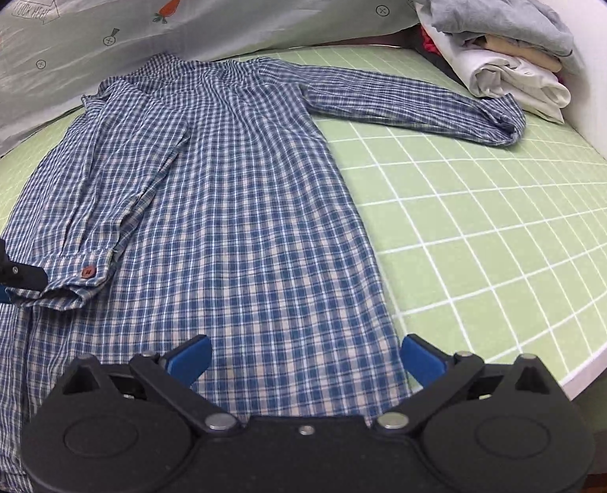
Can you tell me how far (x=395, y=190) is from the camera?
0.768ft

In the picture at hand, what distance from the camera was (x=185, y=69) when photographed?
45.0 centimetres

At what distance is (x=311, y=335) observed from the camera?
162mm

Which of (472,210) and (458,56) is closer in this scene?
(472,210)

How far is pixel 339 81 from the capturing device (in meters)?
0.382

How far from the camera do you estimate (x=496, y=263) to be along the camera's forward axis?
18.7 cm

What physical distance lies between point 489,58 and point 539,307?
15.20 inches

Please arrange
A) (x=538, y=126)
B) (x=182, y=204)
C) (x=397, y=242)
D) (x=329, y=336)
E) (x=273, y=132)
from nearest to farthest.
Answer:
1. (x=329, y=336)
2. (x=397, y=242)
3. (x=182, y=204)
4. (x=273, y=132)
5. (x=538, y=126)

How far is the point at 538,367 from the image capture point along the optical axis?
6.4 centimetres

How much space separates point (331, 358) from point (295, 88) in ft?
0.972

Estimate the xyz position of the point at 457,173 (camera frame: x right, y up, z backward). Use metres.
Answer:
(0.147, 0.072, -0.250)

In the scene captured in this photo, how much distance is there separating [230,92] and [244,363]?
323 mm

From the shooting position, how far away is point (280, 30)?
1.531 feet

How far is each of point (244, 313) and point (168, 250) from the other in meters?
0.081

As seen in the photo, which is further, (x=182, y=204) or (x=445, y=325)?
(x=182, y=204)

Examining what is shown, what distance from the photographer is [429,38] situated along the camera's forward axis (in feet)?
1.441

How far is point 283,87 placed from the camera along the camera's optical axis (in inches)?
12.79

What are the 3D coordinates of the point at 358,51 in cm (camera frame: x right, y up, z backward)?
(11.1, 40.7, -50.6)

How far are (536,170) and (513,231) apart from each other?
139mm

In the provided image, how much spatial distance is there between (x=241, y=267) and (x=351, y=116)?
0.214m

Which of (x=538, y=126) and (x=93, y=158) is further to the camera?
(x=538, y=126)

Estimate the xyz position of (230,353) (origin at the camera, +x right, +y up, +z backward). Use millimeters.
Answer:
(-42, -60, -156)

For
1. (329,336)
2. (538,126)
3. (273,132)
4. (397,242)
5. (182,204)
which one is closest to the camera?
(329,336)
